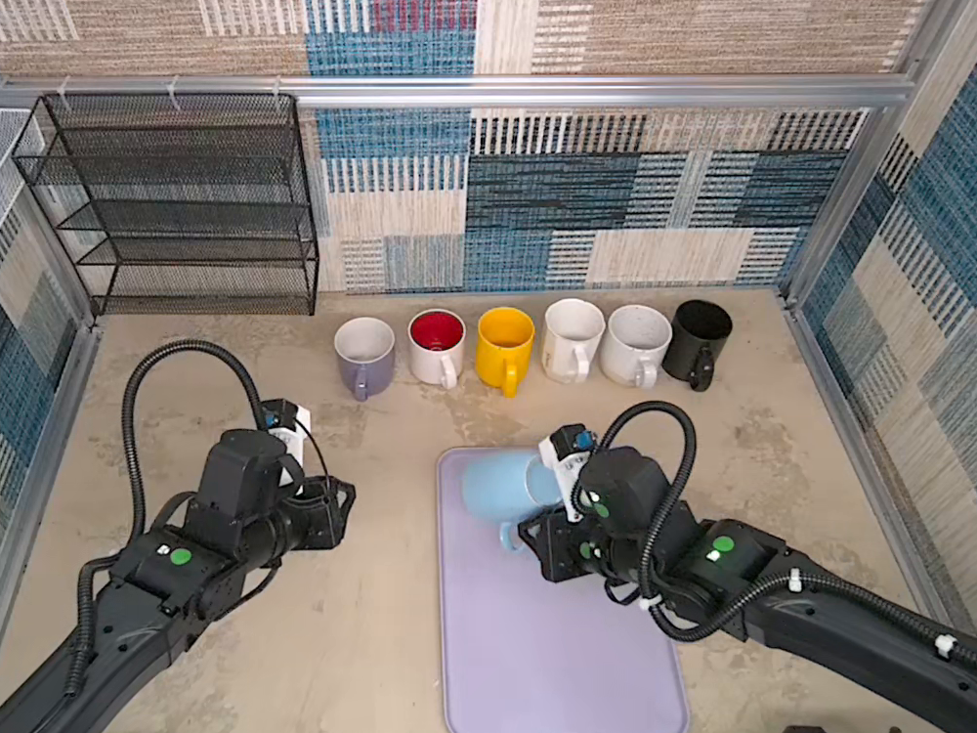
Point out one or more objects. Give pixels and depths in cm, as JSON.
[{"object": "white mug dark rim", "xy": [437, 335], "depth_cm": 110.3}, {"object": "yellow mug", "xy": [506, 332], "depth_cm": 109.2}, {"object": "white tall mug", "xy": [574, 324], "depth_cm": 107.8}, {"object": "purple mug", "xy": [364, 344], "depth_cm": 109.7}, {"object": "black mug", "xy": [700, 326], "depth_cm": 107.0}, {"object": "white speckled mug", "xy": [638, 335], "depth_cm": 111.1}]
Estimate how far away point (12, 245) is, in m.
1.072
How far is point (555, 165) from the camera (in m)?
1.097
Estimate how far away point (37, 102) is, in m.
0.929
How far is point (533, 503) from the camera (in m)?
0.774
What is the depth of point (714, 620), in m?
0.555
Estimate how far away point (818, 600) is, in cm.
52.5
